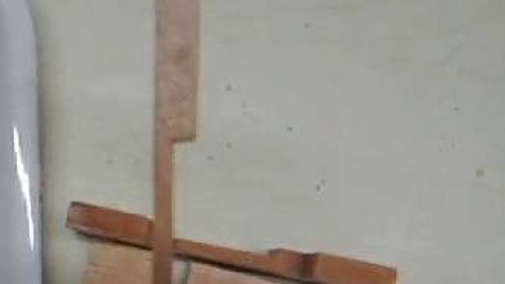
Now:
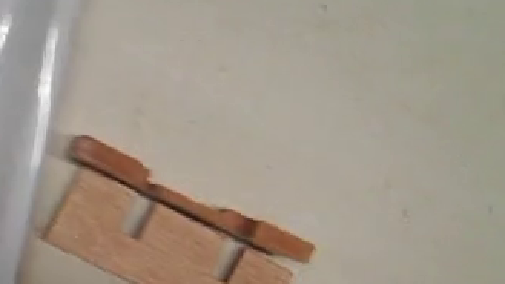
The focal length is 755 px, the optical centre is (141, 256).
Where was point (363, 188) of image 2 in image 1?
[448, 183]
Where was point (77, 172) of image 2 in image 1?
[86, 249]
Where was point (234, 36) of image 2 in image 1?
[235, 48]
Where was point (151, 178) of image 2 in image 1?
[174, 234]
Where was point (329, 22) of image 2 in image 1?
[347, 1]
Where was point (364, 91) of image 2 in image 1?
[415, 68]
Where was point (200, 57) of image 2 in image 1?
[201, 83]
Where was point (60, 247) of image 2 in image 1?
out of view
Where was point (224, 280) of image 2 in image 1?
out of view
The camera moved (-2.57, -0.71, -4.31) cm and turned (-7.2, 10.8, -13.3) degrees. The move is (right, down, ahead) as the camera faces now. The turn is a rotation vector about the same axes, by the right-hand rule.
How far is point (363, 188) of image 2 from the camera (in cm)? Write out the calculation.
In image 1: (448, 183)
Lens distortion: small
With the camera's turn undone = (448, 183) rotated by (7.2, -10.8, 13.3) degrees = (315, 147)
Parallax in x = 315 - 363 = -48 px
Pixels from centre = 315 - 141 = 174 px
Depth = (focal length * move right - pixels from centre * move ahead) / parallax = (755 * (-2.57) - 174 * (-4.31)) / (-48) = (-1940.35 - (-749.94)) / (-48) = -1190.41 / (-48) = 24.8 cm
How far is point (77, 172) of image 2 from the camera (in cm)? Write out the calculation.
In image 1: (86, 249)
Lens distortion: small
With the camera's turn undone = (86, 249) rotated by (7.2, -10.8, 13.3) degrees = (-46, 122)
Parallax in x = -46 - 77 = -123 px
Pixels from centre = -46 - 141 = -187 px
Depth = (focal length * move right - pixels from centre * move ahead) / parallax = (755 * (-2.57) - (-187) * (-4.31)) / (-123) = (-1940.35 - 805.97) / (-123) = -2746.32 / (-123) = 22.3 cm
